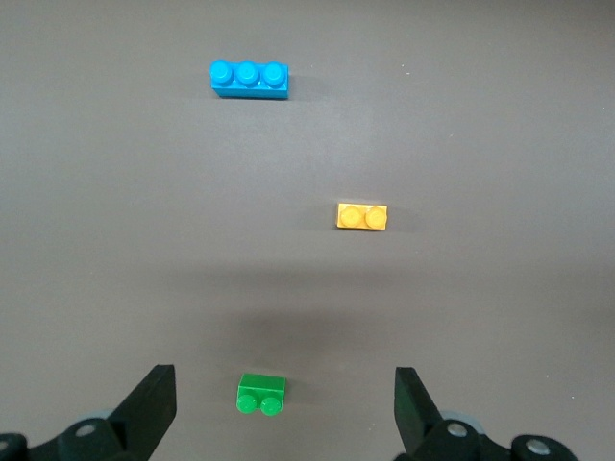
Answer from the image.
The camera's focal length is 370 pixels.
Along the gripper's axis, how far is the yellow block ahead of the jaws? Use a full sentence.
For the fingertips to be even with the yellow block, the arm must advance 31.3 centimetres.
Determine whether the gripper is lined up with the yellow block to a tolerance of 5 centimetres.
no
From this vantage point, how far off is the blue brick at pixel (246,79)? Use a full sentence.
From the lens, the blue brick at pixel (246,79) is about 44.9 centimetres away.
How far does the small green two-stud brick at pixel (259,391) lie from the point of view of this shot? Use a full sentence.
The distance between the camera and the small green two-stud brick at pixel (259,391) comes out to 50.0 centimetres.
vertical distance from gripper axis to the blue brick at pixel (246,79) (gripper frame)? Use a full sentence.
The gripper's vertical error to the blue brick at pixel (246,79), expressed in its own frame, is 22.4 centimetres up.
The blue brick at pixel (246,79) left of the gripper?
yes
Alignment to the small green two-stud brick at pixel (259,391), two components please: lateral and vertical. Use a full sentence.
To face the small green two-stud brick at pixel (259,391) head-on, the hand should translate 5.8 centimetres left and 17.8 centimetres down.
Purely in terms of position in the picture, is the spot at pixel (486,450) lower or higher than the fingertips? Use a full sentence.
In the picture, the spot at pixel (486,450) appears lower than the fingertips.
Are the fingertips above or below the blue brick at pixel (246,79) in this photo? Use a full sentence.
In the photo, the fingertips are below the blue brick at pixel (246,79).
